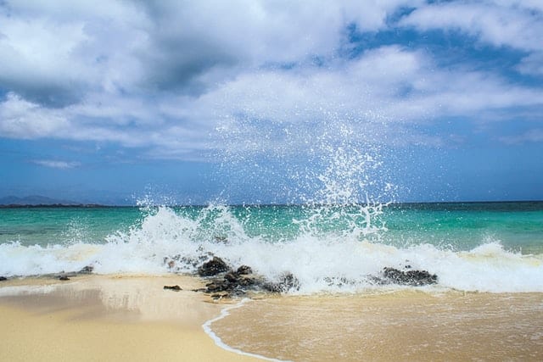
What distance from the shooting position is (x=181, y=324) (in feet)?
19.6

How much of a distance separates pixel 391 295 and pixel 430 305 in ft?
3.29

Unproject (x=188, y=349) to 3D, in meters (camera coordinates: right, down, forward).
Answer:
(-1.00, 2.03, 4.85)

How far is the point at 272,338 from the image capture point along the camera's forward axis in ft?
17.3

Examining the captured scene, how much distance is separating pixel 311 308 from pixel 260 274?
2984 mm

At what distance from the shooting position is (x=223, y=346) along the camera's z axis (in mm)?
4988

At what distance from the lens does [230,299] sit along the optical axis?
785 cm

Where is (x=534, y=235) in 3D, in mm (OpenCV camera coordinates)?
(12845, 2656, 19703)

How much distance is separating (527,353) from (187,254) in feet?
29.8

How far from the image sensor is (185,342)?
5.13 meters

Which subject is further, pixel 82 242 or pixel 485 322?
pixel 82 242

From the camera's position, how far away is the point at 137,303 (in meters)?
7.25

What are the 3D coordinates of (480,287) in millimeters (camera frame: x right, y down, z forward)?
(4527, 2314, 8719)

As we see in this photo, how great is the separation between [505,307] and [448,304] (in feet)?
3.10

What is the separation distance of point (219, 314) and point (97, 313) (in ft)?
6.46

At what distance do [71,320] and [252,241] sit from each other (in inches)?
316

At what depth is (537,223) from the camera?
2664 centimetres

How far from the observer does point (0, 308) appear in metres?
7.02

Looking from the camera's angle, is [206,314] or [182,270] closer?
[206,314]

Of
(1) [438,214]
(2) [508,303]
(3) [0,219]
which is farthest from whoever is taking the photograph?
(1) [438,214]

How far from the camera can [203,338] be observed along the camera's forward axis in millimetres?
5293

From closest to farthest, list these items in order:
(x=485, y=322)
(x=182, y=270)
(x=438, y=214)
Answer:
(x=485, y=322) < (x=182, y=270) < (x=438, y=214)
